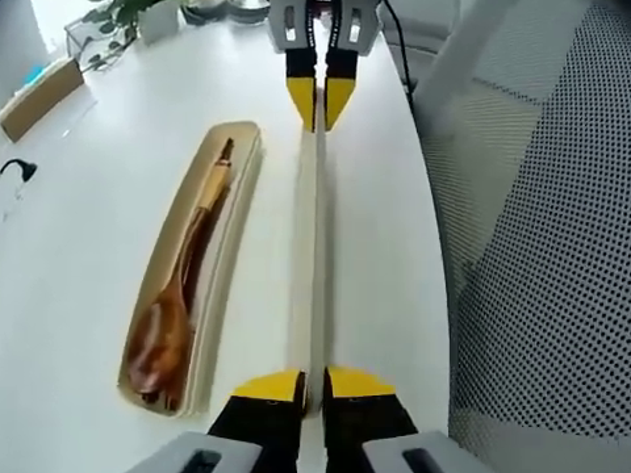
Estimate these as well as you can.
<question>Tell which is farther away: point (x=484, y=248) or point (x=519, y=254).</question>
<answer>Checking point (x=484, y=248) against point (x=519, y=254), the farther from the camera turns out to be point (x=484, y=248).</answer>
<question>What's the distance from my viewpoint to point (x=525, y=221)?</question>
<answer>Point (x=525, y=221) sits 139 millimeters from the camera.</answer>
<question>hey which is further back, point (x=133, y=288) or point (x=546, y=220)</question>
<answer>Between point (x=133, y=288) and point (x=546, y=220), the greater distance from the camera belongs to point (x=133, y=288).</answer>
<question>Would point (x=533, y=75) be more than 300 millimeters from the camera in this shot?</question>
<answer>No.</answer>
